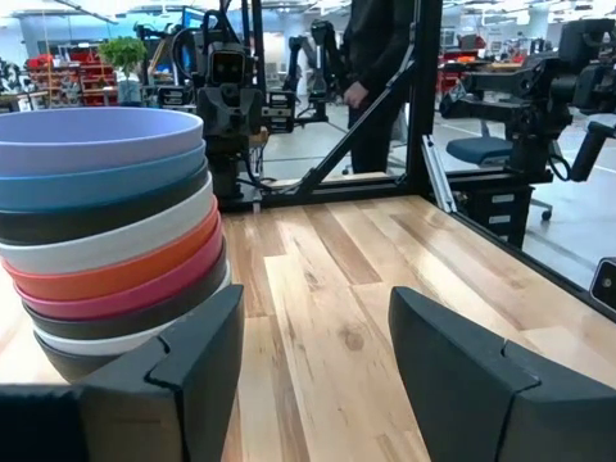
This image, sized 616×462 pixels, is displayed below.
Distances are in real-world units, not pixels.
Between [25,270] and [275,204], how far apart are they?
55.5 centimetres

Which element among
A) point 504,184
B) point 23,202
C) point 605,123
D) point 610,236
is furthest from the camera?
point 610,236

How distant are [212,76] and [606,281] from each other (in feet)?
1.738

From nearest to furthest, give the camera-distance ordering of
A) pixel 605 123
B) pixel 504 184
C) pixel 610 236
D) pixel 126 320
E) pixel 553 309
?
pixel 126 320, pixel 553 309, pixel 605 123, pixel 504 184, pixel 610 236

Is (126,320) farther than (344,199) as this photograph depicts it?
No

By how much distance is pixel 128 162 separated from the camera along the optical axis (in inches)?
8.78

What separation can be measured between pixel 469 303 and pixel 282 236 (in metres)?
0.290

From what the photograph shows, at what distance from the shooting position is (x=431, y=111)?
762mm

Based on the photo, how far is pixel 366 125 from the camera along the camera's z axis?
2.445 feet

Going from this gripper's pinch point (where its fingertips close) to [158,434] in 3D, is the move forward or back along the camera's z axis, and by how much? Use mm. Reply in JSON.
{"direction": "back", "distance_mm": 57}

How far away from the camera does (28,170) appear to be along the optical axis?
7.94 inches

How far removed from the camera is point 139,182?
9.07 inches

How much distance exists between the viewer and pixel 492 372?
0.209 ft

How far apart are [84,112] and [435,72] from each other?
610mm

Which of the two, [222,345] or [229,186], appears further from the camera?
[229,186]

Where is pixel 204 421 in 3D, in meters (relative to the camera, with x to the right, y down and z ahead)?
(-0.018, 0.034, 0.072)

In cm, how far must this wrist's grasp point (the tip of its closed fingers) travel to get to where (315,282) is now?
39.3

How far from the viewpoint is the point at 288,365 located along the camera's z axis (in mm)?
363

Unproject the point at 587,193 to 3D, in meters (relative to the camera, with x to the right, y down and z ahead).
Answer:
(2.436, -0.331, 3.739)

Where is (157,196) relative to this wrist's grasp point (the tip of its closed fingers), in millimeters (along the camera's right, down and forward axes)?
(-94, -40, 132)

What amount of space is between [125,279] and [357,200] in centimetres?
59.5

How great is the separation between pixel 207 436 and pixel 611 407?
0.200ft

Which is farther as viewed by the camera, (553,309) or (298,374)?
(553,309)

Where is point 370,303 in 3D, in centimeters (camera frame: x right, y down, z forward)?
(6.7, 7.9, 45.4)

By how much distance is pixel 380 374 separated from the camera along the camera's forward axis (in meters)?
0.352

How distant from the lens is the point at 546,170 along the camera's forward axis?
0.860 meters

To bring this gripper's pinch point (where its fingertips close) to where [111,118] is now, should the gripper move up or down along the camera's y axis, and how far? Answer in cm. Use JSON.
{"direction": "up", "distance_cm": 11.0}
